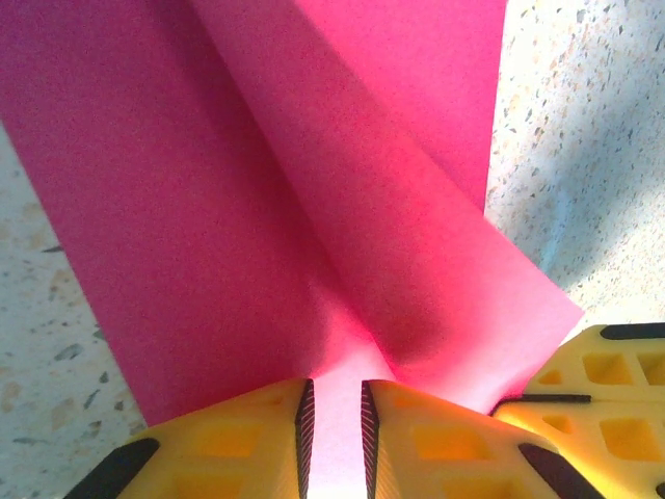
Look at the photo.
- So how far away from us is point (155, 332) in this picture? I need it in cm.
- 6.8 cm.
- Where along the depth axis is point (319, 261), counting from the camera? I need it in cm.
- 8.4 cm.
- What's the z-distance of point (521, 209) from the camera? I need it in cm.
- 12.8 cm.
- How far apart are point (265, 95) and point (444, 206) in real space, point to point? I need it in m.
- 0.052 m.
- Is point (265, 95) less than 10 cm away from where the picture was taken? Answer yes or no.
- Yes.
